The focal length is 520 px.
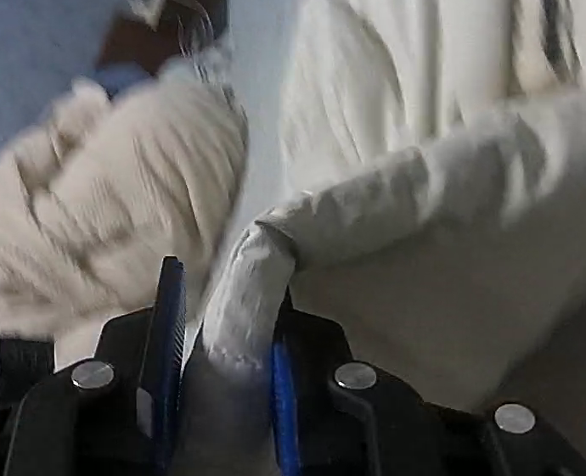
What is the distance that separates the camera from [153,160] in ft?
3.306

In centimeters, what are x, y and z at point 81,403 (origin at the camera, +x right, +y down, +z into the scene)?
(-3.2, 2.7, 7.4)

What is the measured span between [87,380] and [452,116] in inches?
10.59

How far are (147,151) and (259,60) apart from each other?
0.325 m

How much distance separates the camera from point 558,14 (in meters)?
0.297

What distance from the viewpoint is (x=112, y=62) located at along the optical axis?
162.8 cm

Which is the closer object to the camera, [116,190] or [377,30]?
[377,30]

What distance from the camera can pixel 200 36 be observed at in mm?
1691

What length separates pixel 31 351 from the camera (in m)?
0.495

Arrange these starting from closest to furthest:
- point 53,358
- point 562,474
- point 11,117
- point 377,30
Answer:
point 562,474, point 377,30, point 53,358, point 11,117

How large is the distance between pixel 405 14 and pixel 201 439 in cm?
31.9

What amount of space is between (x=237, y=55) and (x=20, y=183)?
0.643 metres

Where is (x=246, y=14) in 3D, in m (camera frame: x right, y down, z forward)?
(-0.118, -0.599, 1.307)

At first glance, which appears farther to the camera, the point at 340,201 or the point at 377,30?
the point at 377,30

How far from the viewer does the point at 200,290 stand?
3.377 ft

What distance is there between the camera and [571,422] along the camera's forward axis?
0.857 feet

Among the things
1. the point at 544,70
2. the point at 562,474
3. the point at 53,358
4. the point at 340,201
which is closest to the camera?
the point at 562,474

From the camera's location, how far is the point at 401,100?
1.064 ft

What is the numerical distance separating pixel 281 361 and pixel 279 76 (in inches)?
36.27

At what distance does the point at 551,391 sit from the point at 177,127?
0.914 meters

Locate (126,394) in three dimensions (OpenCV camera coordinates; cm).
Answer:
(-2.7, 2.7, 8.1)

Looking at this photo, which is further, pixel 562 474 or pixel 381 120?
pixel 381 120

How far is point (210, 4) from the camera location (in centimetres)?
167.8
